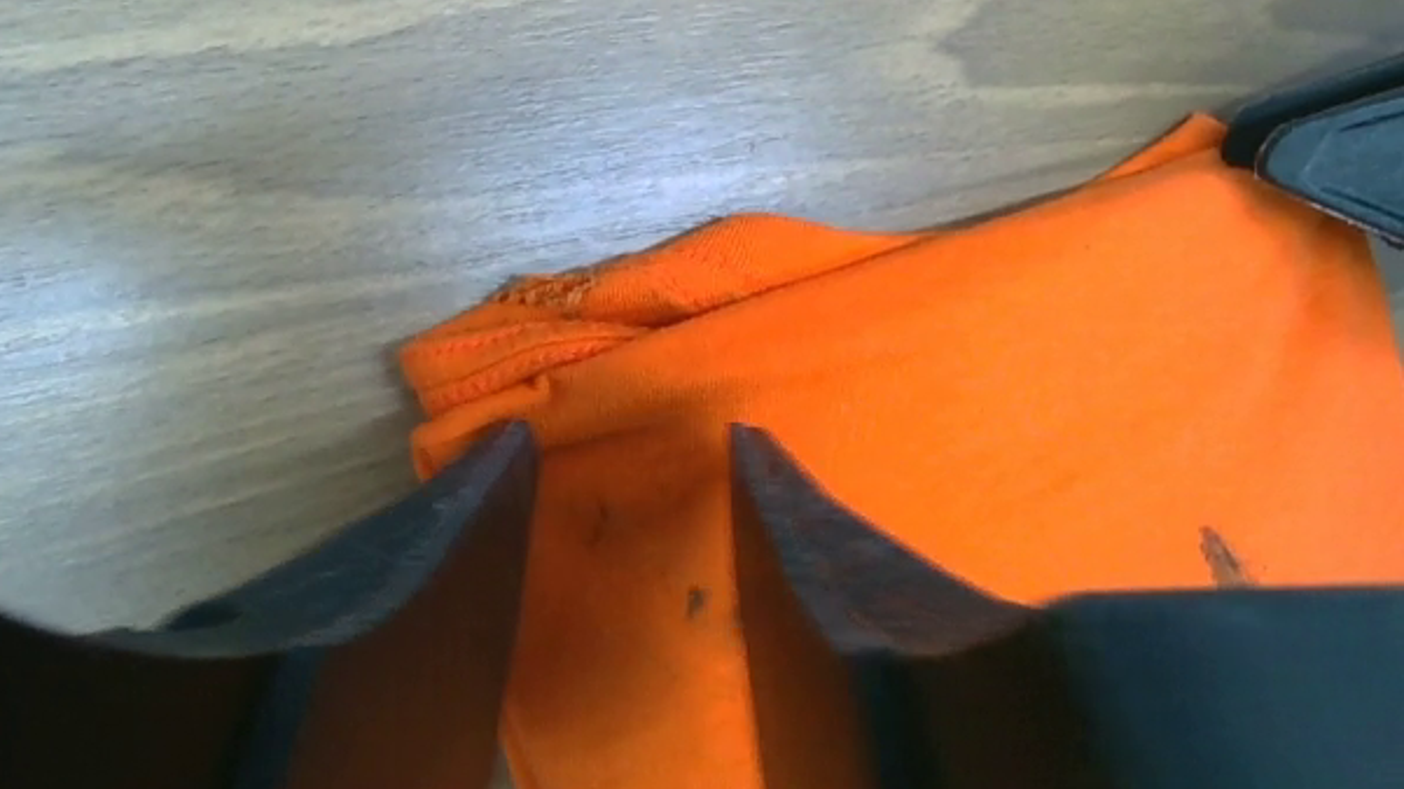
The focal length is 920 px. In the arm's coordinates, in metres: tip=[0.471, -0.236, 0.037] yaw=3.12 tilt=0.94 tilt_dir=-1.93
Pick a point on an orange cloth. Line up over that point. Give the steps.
Orange cloth: pixel (1127, 365)
Going straight down, the gripper lands at: (612, 437)
Error right in the picture ≈ 0.122 m
Error up in the picture ≈ 0.010 m
Picture right, in the arm's axes = (cos(yaw), sin(yaw)) = (cos(3.12), sin(3.12)) = (-1.000, 0.022)
Picture up, in the arm's axes = (-sin(yaw), cos(yaw)) = (-0.022, -1.000)
Move = error right × picture right + error up × picture up = 0.122 × (-1.000, 0.022) + 0.010 × (-0.022, -1.000) = (-0.122, -0.007) m
Goal = tip + move = (0.471, -0.236) + (-0.122, -0.007) = (0.349, -0.243) m
Distance to move = √((-0.122)² + (-0.007)²) = 0.122 m
Lined up already (within 0.02 m)? 0.122 ≥ 0.02, so no
